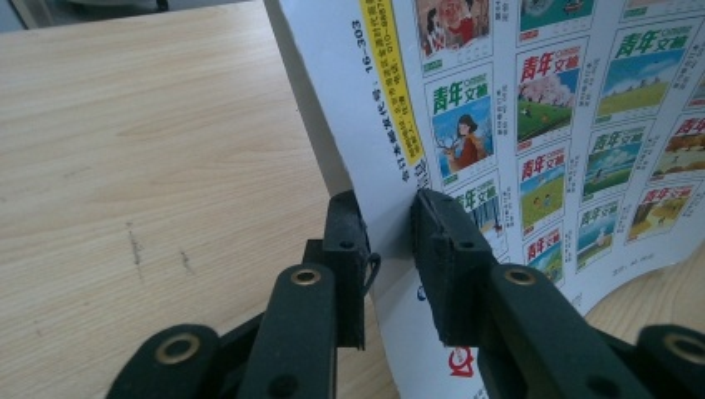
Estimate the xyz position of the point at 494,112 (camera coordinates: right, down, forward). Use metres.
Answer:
(0.045, -0.028, 0.114)

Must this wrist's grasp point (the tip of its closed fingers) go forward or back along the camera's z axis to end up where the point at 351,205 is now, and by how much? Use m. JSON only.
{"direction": "back", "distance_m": 0.020}

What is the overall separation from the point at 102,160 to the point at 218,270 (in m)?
0.12

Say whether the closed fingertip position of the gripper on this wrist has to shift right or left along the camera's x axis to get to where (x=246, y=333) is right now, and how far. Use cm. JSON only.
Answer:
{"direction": "left", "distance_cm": 3.0}

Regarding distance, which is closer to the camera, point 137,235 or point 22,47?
point 137,235

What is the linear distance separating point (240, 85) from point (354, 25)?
24.1 centimetres

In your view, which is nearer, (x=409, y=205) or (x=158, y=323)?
(x=409, y=205)

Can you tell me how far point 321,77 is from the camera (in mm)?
77

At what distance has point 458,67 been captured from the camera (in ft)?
0.32

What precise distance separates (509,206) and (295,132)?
16.7 cm

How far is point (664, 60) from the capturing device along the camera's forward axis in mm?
132

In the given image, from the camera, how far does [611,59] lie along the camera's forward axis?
123 millimetres

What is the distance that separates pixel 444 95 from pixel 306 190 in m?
0.14

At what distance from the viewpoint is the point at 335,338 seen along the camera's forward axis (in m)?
0.06

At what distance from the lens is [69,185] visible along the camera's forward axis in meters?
0.21

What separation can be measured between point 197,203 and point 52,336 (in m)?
0.09

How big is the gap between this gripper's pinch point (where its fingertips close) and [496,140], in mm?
48

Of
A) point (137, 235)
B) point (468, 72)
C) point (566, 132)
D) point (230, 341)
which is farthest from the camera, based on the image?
point (137, 235)

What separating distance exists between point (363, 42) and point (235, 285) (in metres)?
0.14

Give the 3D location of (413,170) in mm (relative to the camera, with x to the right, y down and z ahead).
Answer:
(16, -8, 98)

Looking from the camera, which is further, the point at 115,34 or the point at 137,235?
the point at 115,34

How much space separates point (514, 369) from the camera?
66 millimetres

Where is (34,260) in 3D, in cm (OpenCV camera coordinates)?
(-15.8, 3.0, 17.7)

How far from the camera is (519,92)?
0.378ft

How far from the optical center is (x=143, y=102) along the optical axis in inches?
10.52

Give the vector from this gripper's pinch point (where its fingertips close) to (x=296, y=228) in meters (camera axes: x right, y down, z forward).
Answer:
(-0.042, 0.009, 0.093)

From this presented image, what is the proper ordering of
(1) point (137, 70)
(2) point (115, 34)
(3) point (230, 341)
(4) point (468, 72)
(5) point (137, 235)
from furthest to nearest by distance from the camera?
(2) point (115, 34) > (1) point (137, 70) > (5) point (137, 235) > (4) point (468, 72) > (3) point (230, 341)
